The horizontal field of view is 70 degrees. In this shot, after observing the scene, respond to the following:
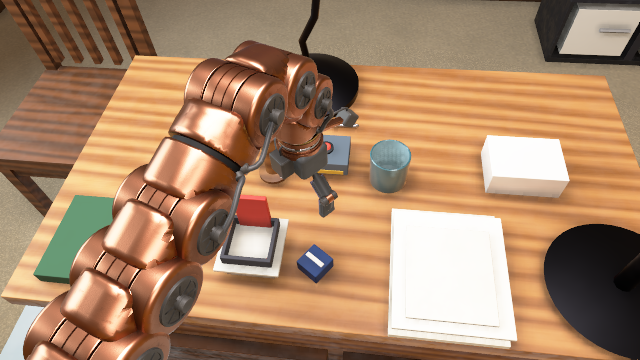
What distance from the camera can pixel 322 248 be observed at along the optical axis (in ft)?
3.22

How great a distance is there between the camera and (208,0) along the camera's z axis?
2966 millimetres

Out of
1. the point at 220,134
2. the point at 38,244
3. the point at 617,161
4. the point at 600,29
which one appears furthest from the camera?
the point at 600,29

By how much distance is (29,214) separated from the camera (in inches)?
79.13

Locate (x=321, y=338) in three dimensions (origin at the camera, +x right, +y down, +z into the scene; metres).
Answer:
(0.004, 0.390, 1.134)

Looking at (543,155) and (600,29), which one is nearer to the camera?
(543,155)

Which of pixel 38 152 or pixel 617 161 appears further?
pixel 38 152

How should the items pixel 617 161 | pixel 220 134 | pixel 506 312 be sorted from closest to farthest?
1. pixel 220 134
2. pixel 506 312
3. pixel 617 161

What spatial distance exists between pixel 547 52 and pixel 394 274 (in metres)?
2.05

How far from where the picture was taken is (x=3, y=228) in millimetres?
1971

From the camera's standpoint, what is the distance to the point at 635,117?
7.227ft

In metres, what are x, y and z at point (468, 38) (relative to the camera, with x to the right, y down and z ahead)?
(0.844, -0.804, 2.619)

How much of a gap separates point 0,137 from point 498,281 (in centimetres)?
165.4

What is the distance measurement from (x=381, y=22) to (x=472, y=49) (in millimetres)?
558

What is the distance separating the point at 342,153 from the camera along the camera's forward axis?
1072 millimetres

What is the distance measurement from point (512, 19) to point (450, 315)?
2.38 m

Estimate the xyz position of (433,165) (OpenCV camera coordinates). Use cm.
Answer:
(27.2, -3.5, 110.3)

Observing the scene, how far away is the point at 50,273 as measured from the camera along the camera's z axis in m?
0.94

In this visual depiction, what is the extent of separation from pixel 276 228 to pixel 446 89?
649mm

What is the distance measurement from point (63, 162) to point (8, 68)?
1564 millimetres

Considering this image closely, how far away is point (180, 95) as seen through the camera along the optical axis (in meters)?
1.29

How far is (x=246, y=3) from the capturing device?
2927 millimetres

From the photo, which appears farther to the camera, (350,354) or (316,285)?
(350,354)
